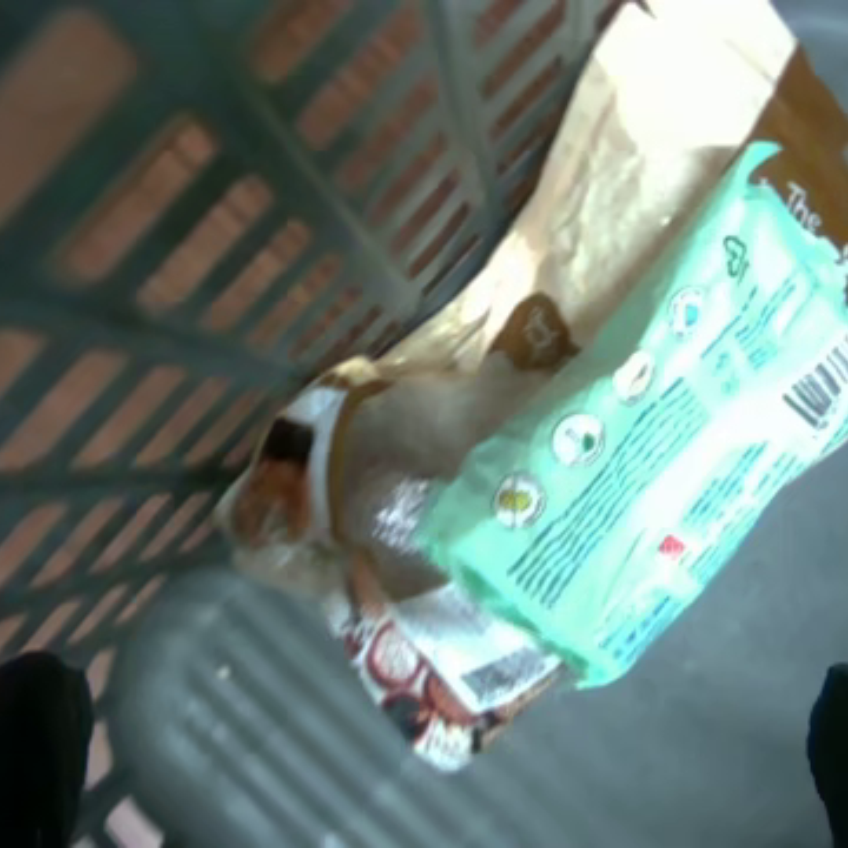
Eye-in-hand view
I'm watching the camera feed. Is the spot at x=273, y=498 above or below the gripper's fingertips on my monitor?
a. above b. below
a. above
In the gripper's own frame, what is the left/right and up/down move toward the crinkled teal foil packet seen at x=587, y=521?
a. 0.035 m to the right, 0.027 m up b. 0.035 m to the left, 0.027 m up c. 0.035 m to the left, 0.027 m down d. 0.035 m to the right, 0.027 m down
d. 0.035 m to the right, 0.027 m down
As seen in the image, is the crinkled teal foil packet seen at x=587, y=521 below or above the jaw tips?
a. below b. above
b. above
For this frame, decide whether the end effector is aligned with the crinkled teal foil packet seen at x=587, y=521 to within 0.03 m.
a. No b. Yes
a. No
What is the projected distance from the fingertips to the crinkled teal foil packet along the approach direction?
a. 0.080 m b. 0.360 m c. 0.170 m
a. 0.080 m
